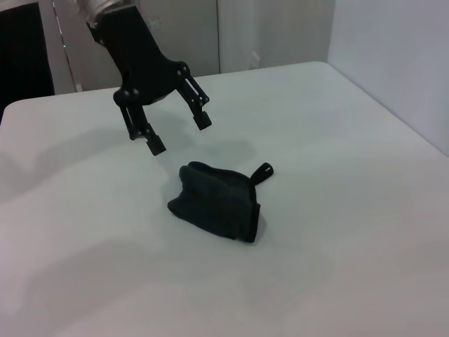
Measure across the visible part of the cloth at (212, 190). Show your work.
Real span ≈ 9.3 cm
Endpoints: (182, 182), (258, 203)
Apparent span = √((258 − 182)² + (203 − 182)²) = 79 px
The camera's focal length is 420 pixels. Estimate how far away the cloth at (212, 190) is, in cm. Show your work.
Distance from the camera = focal length × real span / apparent span = 420 × 9.3 / 79 = 49.4 cm
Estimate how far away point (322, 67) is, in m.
0.82
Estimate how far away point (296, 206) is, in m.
0.50
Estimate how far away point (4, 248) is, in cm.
44.6
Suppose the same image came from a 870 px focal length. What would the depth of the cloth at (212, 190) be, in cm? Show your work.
Distance from the camera = focal length × real span / apparent span = 870 × 9.3 / 79 = 102.4 cm
